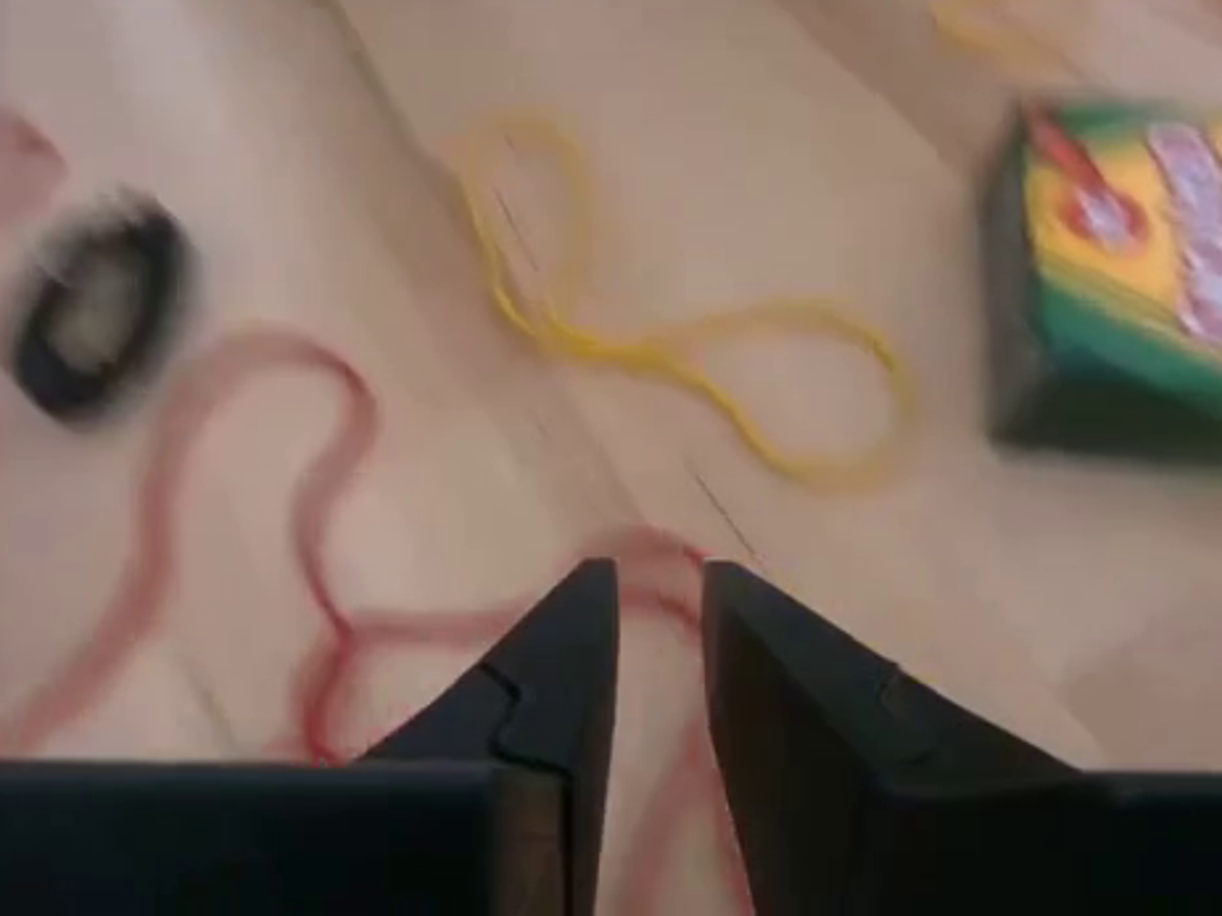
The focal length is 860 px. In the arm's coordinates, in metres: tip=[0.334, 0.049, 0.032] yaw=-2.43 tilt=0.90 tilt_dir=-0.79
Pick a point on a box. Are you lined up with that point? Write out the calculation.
Box: at (1212, 241)
Spot straight below the gripper: (678, 689)
Offset right in the picture: about 0.103 m
Offset up in the picture: about 0.072 m
Picture right, in the arm's axes = (cos(yaw), sin(yaw)) = (cos(-2.43), sin(-2.43)) = (-0.757, -0.653)
Picture up, in the arm's axes = (-sin(yaw), cos(yaw)) = (0.653, -0.757)
Move = offset right * picture right + offset up * picture up = 0.103 * (-0.757, -0.653) + 0.072 * (0.653, -0.757) = (-0.031, -0.122) m
New position = tip + move = (0.334, 0.049) + (-0.031, -0.122) = (0.303, -0.073) m
Distance to move = sqrt((-0.031)^2 + (-0.122)^2) = 0.126 m
Lined up (within 0.02 m)? 0.126 >= 0.02, so no
